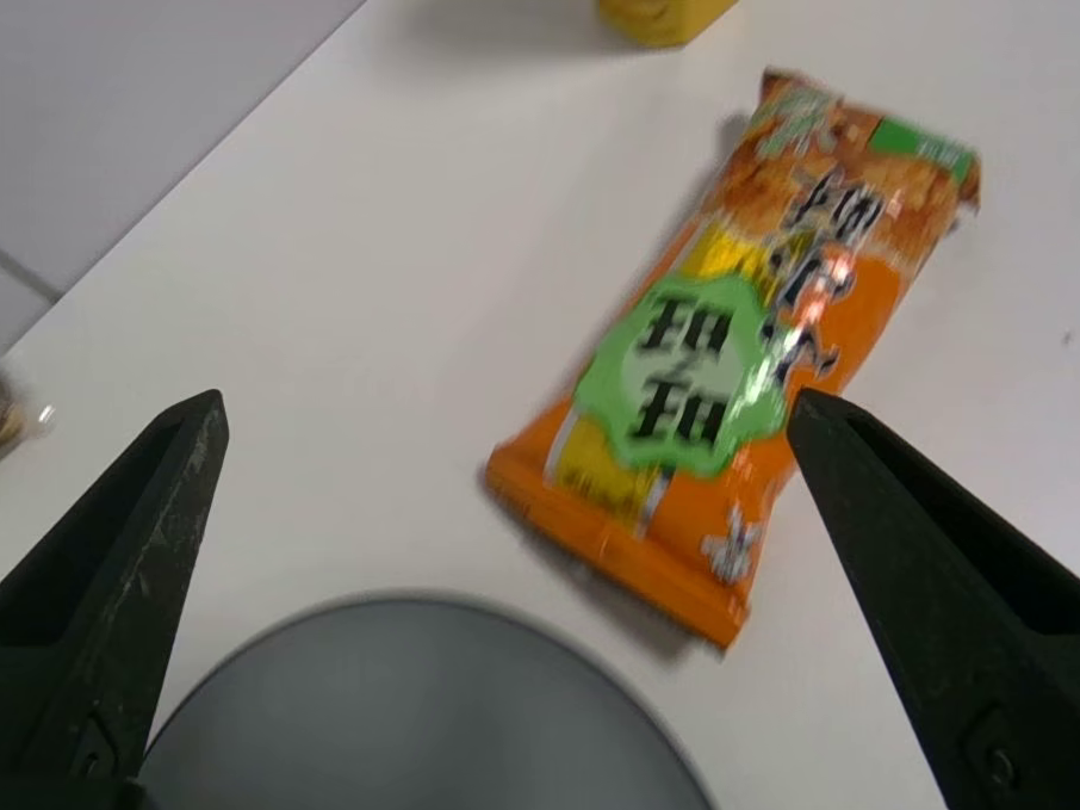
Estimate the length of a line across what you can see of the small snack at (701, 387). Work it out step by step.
Real span ≈ 19.7 cm
Endpoints: (600, 569), (858, 108)
Apparent span = √((858 − 600)² + (569 − 108)²) = 528 px
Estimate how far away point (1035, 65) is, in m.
0.32
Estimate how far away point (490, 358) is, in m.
0.34
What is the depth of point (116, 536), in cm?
9.0
